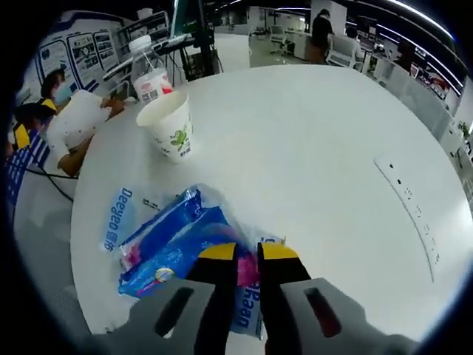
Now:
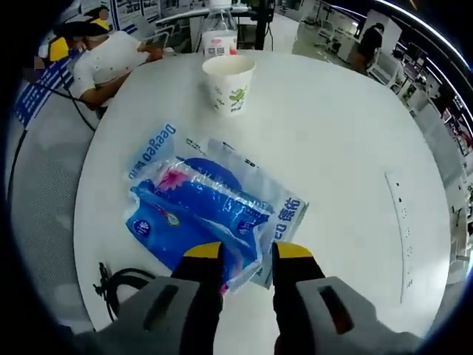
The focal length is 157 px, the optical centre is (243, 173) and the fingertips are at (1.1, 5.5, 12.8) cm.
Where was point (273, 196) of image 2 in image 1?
[243, 238]
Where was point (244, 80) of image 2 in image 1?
[181, 120]
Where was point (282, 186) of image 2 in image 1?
[252, 228]
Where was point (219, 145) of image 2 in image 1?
[173, 198]
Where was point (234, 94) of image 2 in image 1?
[174, 138]
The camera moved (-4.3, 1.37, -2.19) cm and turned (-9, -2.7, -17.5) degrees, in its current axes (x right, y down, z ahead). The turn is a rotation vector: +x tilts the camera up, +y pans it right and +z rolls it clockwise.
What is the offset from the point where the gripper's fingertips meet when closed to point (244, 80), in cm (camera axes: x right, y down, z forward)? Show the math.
In image 1: (181, 120)
Lens distortion: too large to triangulate
Depth ≈ 17.4 cm
Right of the camera ≈ 0.1 cm
Down from the camera ≈ -11.7 cm
From the fingertips = (right, down, depth) - fingertips = (0.1, -11.7, 17.4) - (1.1, 5.5, 12.8) = (-1.0, -17.2, 4.6) cm
Between the fingers? no
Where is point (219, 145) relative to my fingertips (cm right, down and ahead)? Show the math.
In image 1: (173, 198)
Lens distortion: too large to triangulate
Depth ≈ 19.1 cm
Right of the camera = (x - centre x) × depth / focal length = (219 - 243) × 19.1 / 157 = -2.9 cm
Down from the camera = (y - centre y) × depth / focal length = (145 - 173) × 19.1 / 157 = -3.4 cm
From the fingertips = (right, down, depth) - fingertips = (-2.9, -3.4, 19.1) - (1.1, 5.5, 12.8) = (-4.0, -8.9, 6.3) cm
Between the fingers? no
